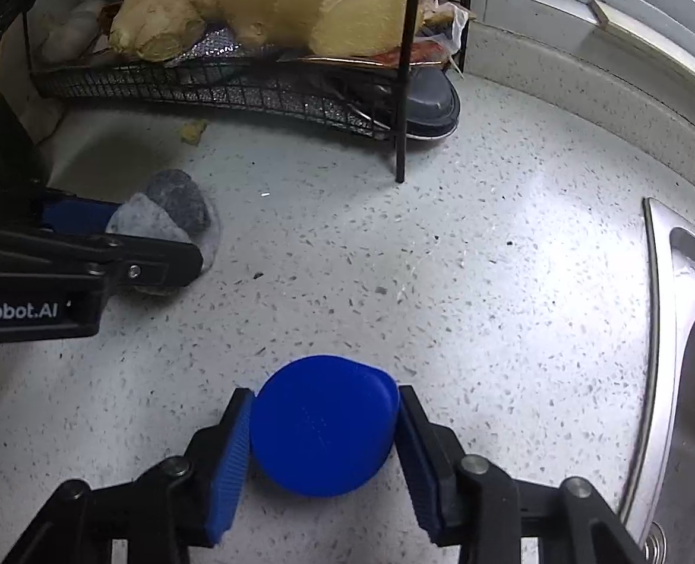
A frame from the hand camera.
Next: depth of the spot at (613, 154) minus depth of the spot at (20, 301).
12.8 centimetres

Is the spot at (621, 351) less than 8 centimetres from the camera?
no

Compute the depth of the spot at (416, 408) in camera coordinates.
10.4 centimetres

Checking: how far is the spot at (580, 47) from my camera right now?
18.1 centimetres

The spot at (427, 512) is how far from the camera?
7.0 centimetres

